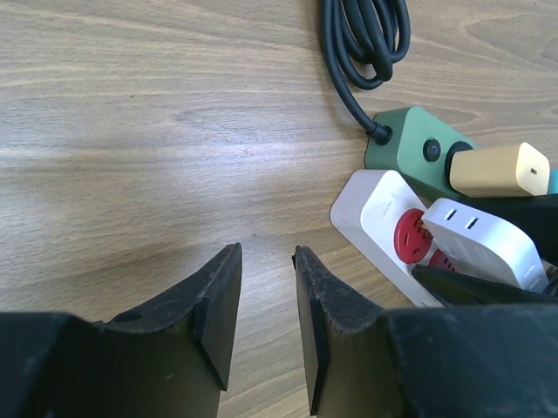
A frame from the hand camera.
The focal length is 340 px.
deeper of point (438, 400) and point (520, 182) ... point (520, 182)
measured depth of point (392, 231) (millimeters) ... 215
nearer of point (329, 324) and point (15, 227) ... point (329, 324)
